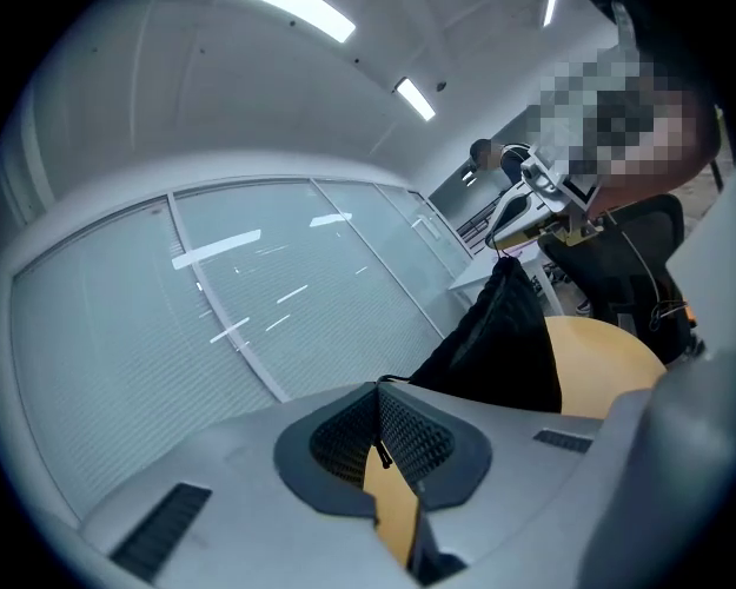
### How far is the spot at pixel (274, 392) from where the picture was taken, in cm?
~58.7cm

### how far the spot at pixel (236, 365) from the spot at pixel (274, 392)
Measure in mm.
~179mm

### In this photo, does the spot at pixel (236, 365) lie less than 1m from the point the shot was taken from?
yep

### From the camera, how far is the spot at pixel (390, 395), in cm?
~9.2cm

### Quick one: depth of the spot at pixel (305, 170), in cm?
~142.8cm

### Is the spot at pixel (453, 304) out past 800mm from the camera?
yep

